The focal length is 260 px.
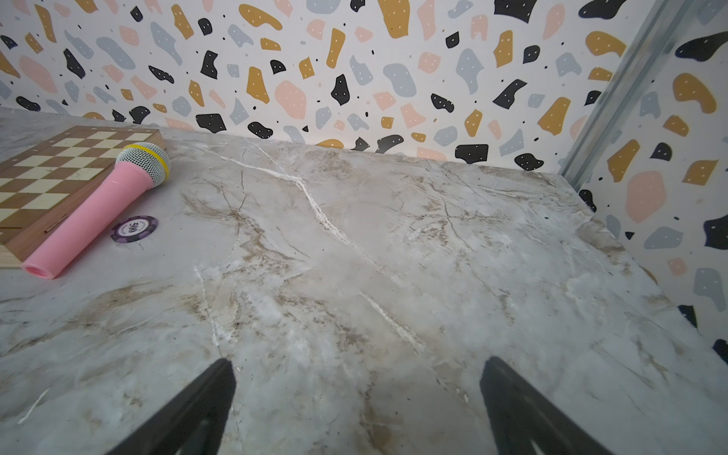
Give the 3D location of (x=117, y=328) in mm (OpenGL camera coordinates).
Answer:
(-186, -73, -196)

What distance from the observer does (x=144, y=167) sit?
0.297m

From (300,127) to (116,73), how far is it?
35.8cm

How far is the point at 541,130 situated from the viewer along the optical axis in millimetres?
415

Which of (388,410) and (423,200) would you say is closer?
(388,410)

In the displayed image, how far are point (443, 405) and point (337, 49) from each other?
444 millimetres

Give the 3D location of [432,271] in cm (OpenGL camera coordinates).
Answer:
(7.4, -4.2, -25.4)

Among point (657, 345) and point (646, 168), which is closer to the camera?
point (657, 345)

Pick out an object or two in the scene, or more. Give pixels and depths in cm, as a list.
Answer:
- poker chip [134,229]: 26.7 cm
- pink microphone [94,212]: 24.9 cm

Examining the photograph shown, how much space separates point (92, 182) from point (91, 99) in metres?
0.391

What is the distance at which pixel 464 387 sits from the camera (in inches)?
7.05

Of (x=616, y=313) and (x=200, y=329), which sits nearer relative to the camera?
(x=200, y=329)

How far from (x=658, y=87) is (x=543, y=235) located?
24.8cm

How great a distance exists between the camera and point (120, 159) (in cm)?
29.6

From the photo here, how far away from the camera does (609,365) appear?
196mm

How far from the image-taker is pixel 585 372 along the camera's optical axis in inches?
7.50

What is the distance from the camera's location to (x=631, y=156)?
0.353 meters

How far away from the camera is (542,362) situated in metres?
0.194
